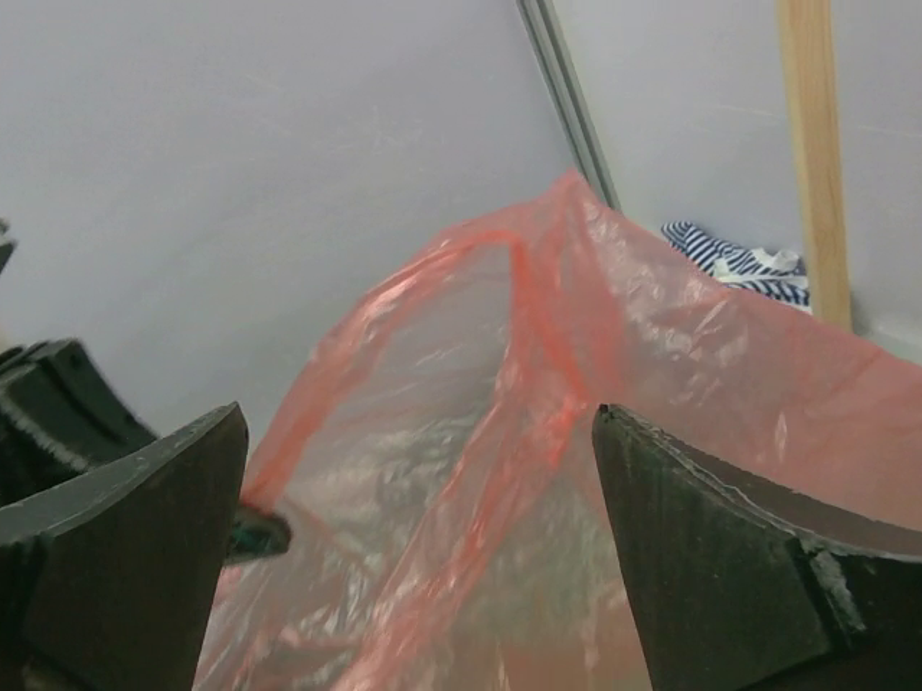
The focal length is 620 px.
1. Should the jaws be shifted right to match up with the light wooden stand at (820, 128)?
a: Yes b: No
a
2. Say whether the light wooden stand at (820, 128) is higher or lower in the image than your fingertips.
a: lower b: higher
b
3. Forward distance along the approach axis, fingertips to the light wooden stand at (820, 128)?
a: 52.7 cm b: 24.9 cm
b
